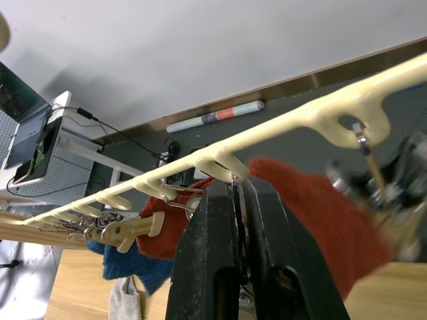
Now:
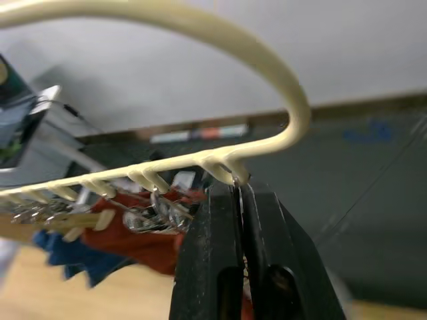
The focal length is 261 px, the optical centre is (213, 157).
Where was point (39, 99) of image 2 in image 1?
[53, 108]
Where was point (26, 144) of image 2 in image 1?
[49, 153]
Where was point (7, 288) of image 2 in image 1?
[59, 289]
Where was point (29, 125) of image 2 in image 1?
[48, 134]
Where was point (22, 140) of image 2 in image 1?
[44, 150]
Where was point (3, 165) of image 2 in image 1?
[32, 176]
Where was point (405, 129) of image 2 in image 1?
out of view
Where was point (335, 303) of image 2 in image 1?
on the gripper
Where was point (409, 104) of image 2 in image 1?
out of view
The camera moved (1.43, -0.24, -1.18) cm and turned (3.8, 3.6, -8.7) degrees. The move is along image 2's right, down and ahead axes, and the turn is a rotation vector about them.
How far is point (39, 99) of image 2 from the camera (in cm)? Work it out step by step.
In image 1: (53, 108)
Lens distortion: small
Corrected for the turn = (53, 108) rotated by (-3.8, -3.6, 8.7) degrees = (40, 99)
Disparity in x = 40 - 39 = 1 px, too small to triangulate
Estimated depth: about 105.5 cm
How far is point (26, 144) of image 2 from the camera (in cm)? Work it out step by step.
In image 1: (49, 153)
Lens distortion: small
Corrected for the turn = (49, 153) rotated by (-3.8, -3.6, 8.7) degrees = (27, 143)
Disparity in x = 27 - 26 = 1 px, too small to triangulate
Estimated depth: about 91.9 cm
